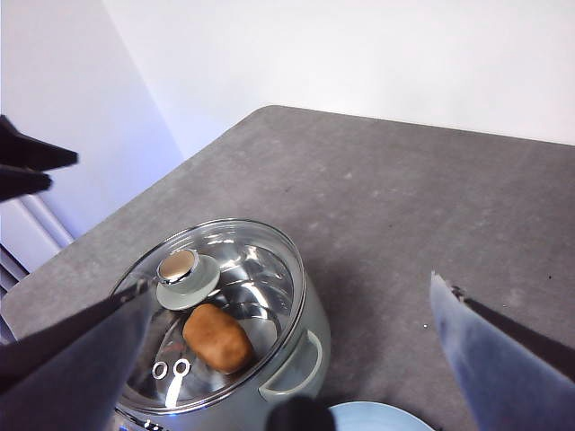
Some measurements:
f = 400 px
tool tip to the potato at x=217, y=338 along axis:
9.9in
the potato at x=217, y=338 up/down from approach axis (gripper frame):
8.5in down
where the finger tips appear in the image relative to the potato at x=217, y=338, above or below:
Above
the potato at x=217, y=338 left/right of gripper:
Left
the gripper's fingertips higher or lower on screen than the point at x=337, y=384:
Higher
